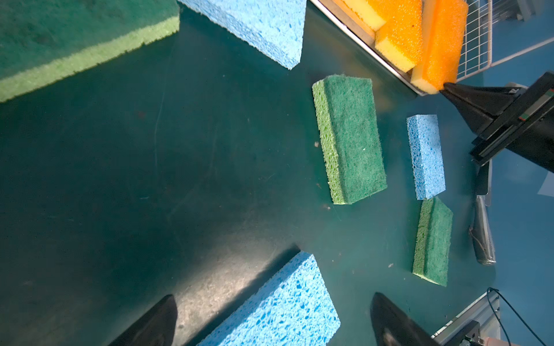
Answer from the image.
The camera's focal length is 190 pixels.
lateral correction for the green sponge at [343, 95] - right by 6.5 cm
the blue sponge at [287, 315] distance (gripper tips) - 7.1 cm
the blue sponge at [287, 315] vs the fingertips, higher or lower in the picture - lower
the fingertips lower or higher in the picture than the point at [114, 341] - higher
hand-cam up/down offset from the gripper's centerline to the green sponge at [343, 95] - up by 7.5 cm
